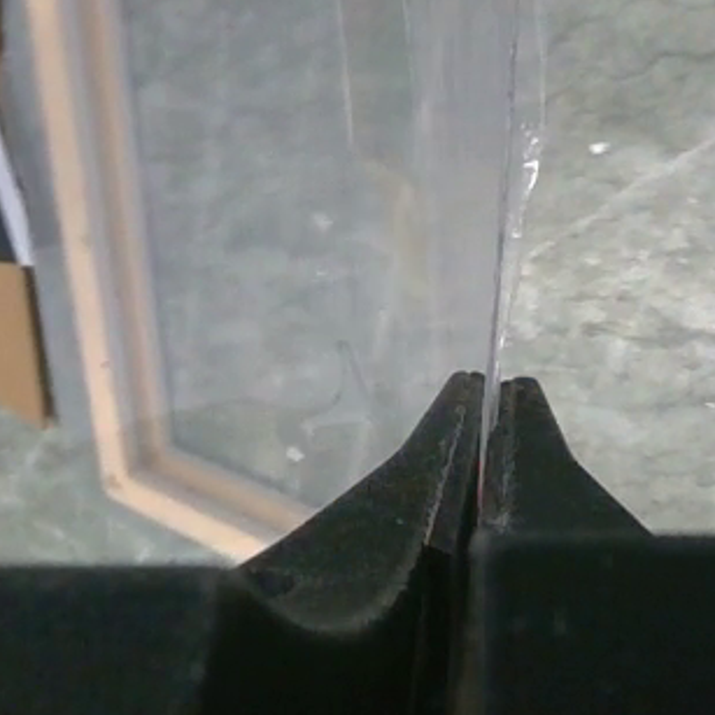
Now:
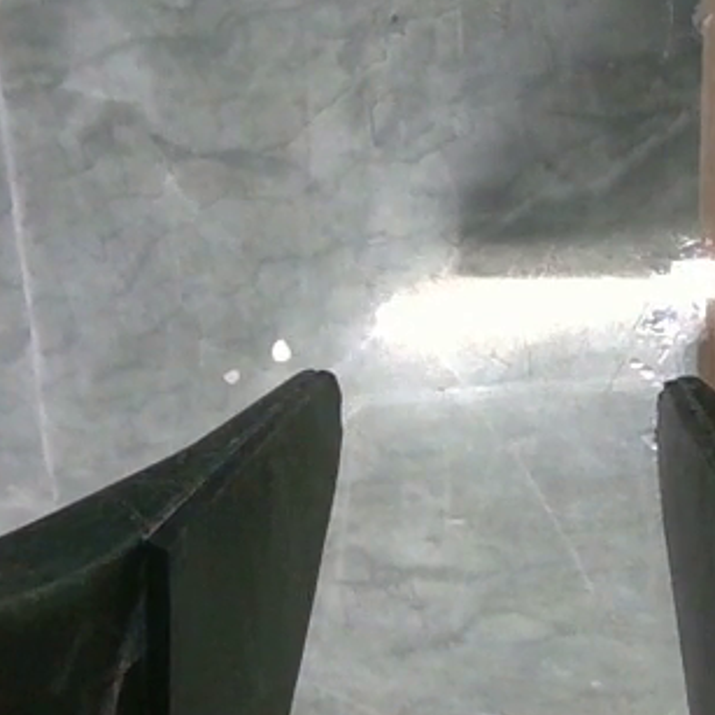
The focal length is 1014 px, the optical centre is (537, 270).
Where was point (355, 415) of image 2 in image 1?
[694, 192]
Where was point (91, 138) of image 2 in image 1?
out of view
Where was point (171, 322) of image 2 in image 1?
[561, 96]
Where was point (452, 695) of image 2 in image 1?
[694, 450]
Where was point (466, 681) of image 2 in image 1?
[711, 438]
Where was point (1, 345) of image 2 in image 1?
[403, 99]
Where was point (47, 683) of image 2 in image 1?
on the gripper
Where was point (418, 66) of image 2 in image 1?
out of view
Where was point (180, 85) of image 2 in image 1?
out of view
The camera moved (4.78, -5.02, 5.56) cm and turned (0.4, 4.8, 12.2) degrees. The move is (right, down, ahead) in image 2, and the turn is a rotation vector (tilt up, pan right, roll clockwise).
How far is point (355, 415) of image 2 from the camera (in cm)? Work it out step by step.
In image 1: (694, 192)
Lens distortion: small
Without the rotation = (694, 192) rotated by (-0.4, -4.8, -12.2) degrees = (589, 178)
Disparity in y = 178 - 415 = -237 px
Pixels from centre = 178 - 270 = -92 px
Depth = (focal length * move down - pixels from centre * move ahead) / disparity = (1014 * (-5.02) - (-92) * 5.56) / (-237) = (-5090.28 - (-511.52)) / (-237) = -4578.76 / (-237) = 19.3 cm
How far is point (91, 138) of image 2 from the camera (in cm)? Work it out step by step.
In image 1: out of view, so can't triangulate
Estimated depth: about 18.5 cm
